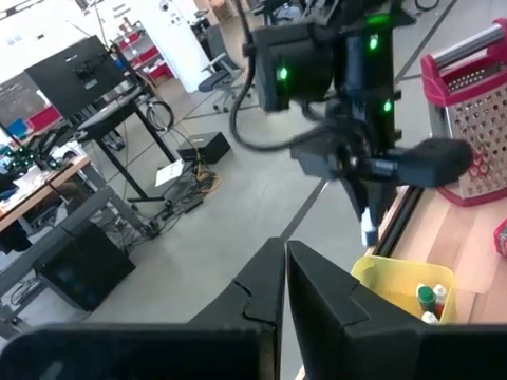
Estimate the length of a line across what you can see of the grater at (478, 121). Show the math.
True span ≈ 24.0 cm
Edge pixels: (459, 44), (498, 197)
Span in the image = √((498 − 459)² + (197 − 44)²) = 158 px
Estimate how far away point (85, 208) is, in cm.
266.7
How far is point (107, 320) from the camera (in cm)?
230.9
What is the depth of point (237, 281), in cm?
7.6
